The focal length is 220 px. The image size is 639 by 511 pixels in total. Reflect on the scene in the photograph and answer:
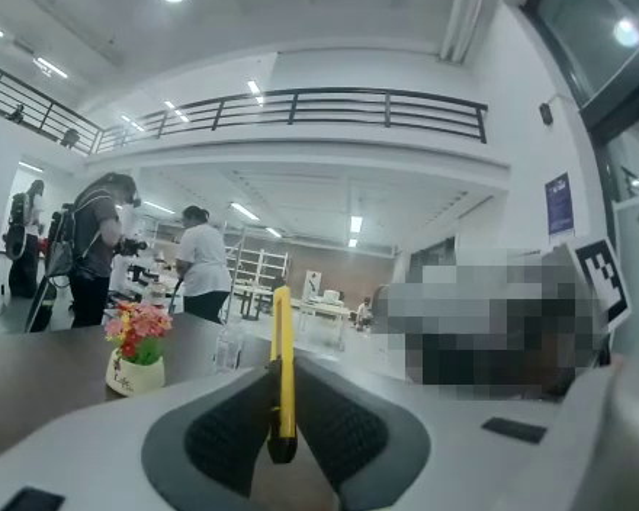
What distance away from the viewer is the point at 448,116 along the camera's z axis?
94.86 inches

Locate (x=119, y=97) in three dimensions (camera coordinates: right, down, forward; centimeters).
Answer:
(-406.6, -348.4, 287.4)

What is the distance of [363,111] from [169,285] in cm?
345.1

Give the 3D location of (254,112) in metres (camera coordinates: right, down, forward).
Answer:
(-0.850, -2.060, 2.715)

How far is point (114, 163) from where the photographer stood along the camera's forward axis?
2.812 metres

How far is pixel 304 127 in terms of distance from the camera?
234.2 centimetres

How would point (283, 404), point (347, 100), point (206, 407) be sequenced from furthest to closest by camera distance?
1. point (347, 100)
2. point (283, 404)
3. point (206, 407)

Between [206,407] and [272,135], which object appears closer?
[206,407]

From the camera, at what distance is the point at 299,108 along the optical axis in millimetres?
2627

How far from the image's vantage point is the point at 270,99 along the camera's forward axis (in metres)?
2.702

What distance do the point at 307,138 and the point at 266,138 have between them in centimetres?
49.4

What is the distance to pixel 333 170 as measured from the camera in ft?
8.212

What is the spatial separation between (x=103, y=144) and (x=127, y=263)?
10.151 feet

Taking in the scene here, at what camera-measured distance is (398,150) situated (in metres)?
2.246

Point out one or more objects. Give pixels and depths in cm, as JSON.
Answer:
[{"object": "yellow utility knife", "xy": [281, 353], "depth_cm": 11.1}]

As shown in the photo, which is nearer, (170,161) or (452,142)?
(452,142)

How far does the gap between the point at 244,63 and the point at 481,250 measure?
15.281 feet

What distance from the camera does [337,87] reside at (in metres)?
2.579
